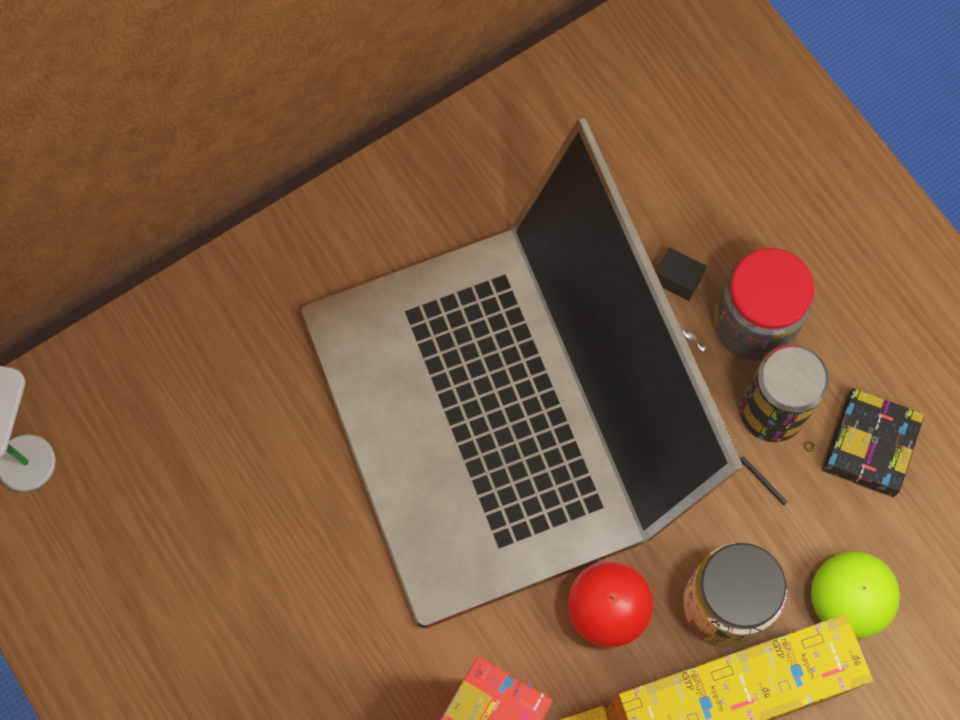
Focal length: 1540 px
Between the block at (680, 273) and the jar at (735, 594), how far is it, in meters? Answer in JSON. -> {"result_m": 0.35}
Confirm or deny: the can is wider than 0.15 m. Answer in JSON. -> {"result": false}
Can I get the width of the jar at (735, 594), in meters? Answer in JSON. -> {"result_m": 0.08}
What's the camera depth reading for the can, in meters? Answer in JSON. -> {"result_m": 1.43}
